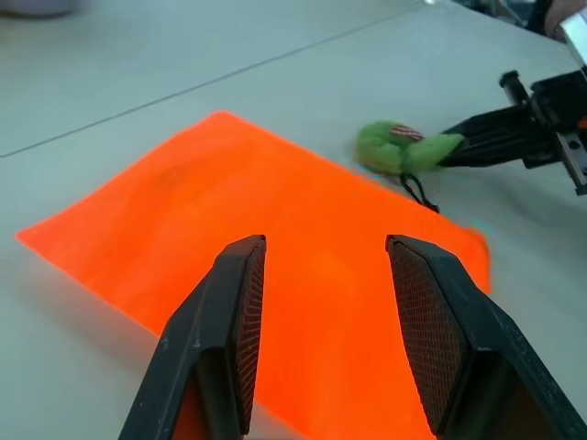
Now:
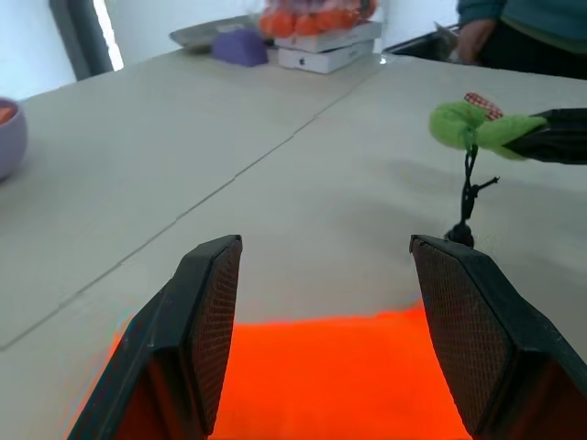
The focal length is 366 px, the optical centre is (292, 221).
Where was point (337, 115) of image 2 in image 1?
[365, 36]
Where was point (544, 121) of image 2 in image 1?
moved
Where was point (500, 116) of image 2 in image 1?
moved
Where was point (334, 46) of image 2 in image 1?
out of view
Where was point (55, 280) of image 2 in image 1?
[113, 98]
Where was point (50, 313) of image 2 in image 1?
[111, 118]
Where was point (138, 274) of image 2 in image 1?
[182, 109]
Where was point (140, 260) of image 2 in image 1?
[184, 100]
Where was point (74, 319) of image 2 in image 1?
[130, 126]
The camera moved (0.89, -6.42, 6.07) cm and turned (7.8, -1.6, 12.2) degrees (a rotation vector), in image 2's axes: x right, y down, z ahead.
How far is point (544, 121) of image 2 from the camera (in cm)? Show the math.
Match in image 1: it moved, so can't triangulate
Depth: about 22.0 cm
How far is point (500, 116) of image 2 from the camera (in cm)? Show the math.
Match in image 1: it moved, so can't triangulate
Depth: about 23.8 cm
